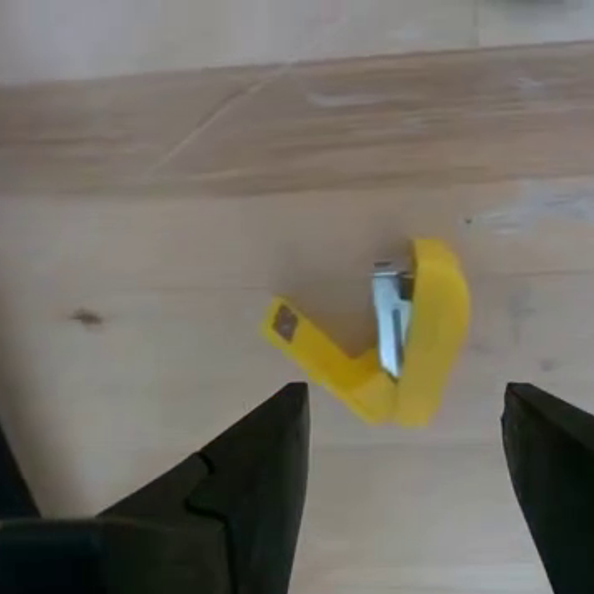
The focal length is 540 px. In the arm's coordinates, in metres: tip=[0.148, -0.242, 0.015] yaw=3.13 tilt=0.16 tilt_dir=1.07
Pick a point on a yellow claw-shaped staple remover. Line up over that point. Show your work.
Yellow claw-shaped staple remover: pixel (396, 340)
Where the gripper would land: (402, 377)
Offset right in the picture ≈ -0.001 m
Offset up in the picture ≈ 0.008 m
Picture right, in the arm's axes = (cos(yaw), sin(yaw)) = (cos(3.13), sin(3.13)) = (-1.000, 0.012)
Picture up, in the arm's axes = (-sin(yaw), cos(yaw)) = (-0.012, -1.000)
Move = offset right × picture right + offset up × picture up = -0.001 × (-1.000, 0.012) + 0.008 × (-0.012, -1.000) = (0.001, -0.008) m
Target = tip + move = (0.148, -0.242) + (0.001, -0.008) = (0.149, -0.250) m
Distance to move = √(0.001² + (-0.008)²) = 0.008 m
Lined up to begin with (within 0.02 m)? 0.008 < 0.02, so yes
